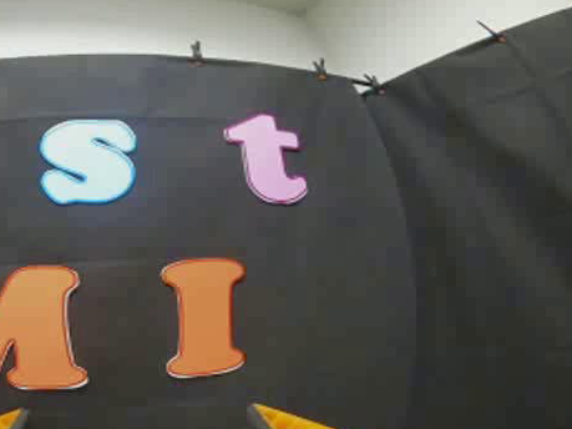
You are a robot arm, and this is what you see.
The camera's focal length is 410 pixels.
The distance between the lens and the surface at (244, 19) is 1.576 meters.
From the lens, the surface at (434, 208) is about 0.935 meters away.
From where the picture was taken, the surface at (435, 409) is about 0.836 meters away.
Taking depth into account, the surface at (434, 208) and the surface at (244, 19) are 1.218 meters apart.
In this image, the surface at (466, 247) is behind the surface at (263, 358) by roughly 0.141 meters.
